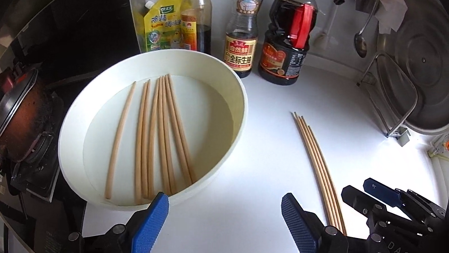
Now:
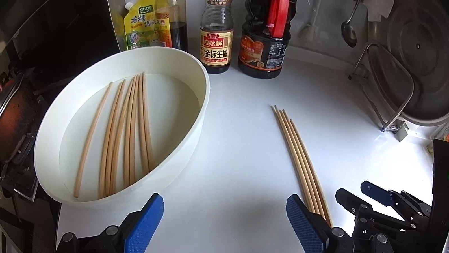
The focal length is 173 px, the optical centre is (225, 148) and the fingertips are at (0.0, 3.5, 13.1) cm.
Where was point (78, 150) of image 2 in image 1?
[106, 150]
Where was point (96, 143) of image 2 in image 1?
[126, 143]
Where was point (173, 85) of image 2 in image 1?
[202, 89]
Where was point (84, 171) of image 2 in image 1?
[116, 171]
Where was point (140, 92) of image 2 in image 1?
[169, 94]
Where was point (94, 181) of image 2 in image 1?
[128, 183]
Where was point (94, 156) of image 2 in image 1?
[125, 156]
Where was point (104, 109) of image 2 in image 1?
[131, 109]
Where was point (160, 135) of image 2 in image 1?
[195, 139]
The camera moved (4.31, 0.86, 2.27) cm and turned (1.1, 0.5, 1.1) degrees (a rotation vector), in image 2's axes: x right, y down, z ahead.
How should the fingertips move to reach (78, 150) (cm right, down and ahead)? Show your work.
Same point in image 1: (106, 150)
Lens distortion: too large to triangulate
Depth by eye: about 19.9 cm
Right of the camera: about -22.9 cm
Down from the camera: about 0.3 cm
From the fingertips = (right, down, depth) - fingertips = (-22.9, 0.3, 19.9) - (0.0, 3.5, 13.1) = (-22.9, -3.2, 6.8) cm
Would closing now pinch that exact spot? no
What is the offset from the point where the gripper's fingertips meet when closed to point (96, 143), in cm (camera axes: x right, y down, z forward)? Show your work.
Same point in image 1: (126, 143)
Lens distortion: too large to triangulate
Depth by eye: about 20.9 cm
Right of the camera: about -19.5 cm
Down from the camera: about -0.8 cm
From the fingertips = (right, down, depth) - fingertips = (-19.5, -0.8, 20.9) - (0.0, 3.5, 13.1) = (-19.5, -4.3, 7.8) cm
Would closing now pinch that exact spot? no
